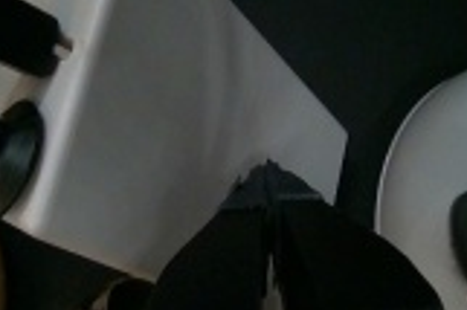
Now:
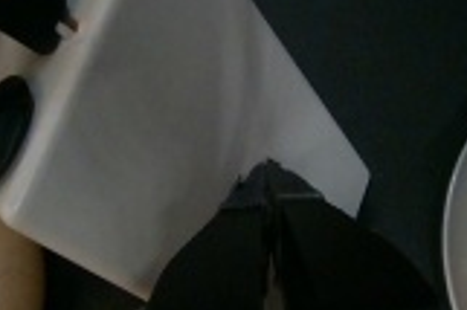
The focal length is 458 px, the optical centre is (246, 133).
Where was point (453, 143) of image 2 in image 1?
[390, 135]
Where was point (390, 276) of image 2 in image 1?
on the gripper
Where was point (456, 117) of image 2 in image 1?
[392, 110]
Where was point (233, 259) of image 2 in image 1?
on the gripper
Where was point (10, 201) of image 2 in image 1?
moved
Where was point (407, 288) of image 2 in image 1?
on the gripper
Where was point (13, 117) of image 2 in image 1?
moved
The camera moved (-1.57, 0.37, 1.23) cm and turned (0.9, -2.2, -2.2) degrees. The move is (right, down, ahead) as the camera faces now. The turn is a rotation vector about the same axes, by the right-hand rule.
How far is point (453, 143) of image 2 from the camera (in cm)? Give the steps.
In image 1: (390, 135)
Lens distortion: small
Without the rotation = (390, 135) rotated by (-0.9, 2.2, 2.2) degrees = (409, 148)
Shift in x = 409 - 453 = -44 px
Pixels from centre = 409 - 246 = 163 px
Depth = (focal length * move right - pixels from centre * move ahead) / shift = (458 * (-1.57) - 163 * 1.23) / (-44) = (-719.06 - 200.49) / (-44) = -919.55 / (-44) = 20.9 cm
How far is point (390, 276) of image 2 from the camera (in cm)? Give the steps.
In image 1: it moves with the camera, so can't triangulate
Depth by eye ≈ 8.3 cm
